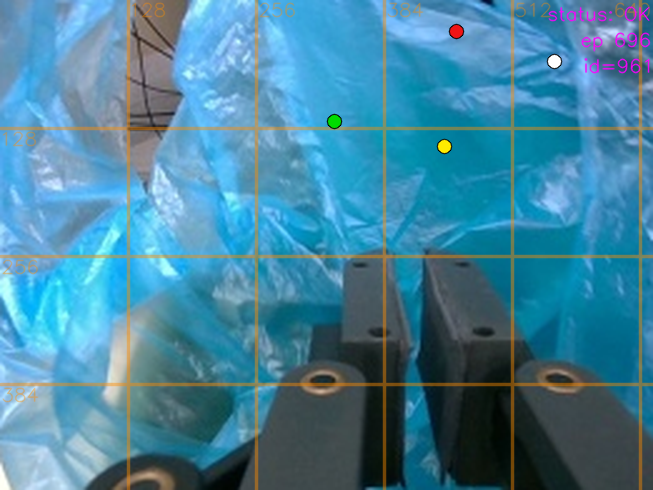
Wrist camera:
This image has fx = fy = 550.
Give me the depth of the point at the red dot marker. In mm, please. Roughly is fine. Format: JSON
{"result_mm": 165}
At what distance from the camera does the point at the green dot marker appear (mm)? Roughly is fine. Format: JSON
{"result_mm": 170}
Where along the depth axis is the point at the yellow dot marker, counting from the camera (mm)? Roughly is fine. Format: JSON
{"result_mm": 163}
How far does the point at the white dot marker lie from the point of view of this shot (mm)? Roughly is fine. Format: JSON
{"result_mm": 155}
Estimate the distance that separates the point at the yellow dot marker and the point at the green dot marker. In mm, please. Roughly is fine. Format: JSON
{"result_mm": 35}
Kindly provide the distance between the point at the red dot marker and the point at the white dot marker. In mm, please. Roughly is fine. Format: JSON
{"result_mm": 31}
